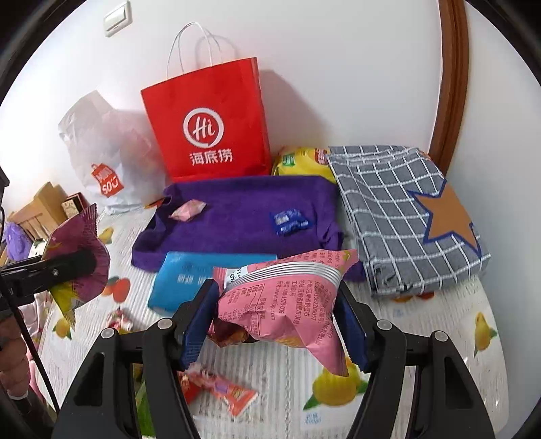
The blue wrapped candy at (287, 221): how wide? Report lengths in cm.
5.3
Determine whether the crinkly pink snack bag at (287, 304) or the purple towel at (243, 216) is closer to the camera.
crinkly pink snack bag
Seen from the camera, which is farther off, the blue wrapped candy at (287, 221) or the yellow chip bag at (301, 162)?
yellow chip bag
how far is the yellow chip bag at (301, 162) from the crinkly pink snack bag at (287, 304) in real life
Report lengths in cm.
38.9
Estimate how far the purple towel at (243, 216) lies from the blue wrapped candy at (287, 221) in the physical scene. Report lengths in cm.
9.0
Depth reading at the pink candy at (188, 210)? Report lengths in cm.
36.7
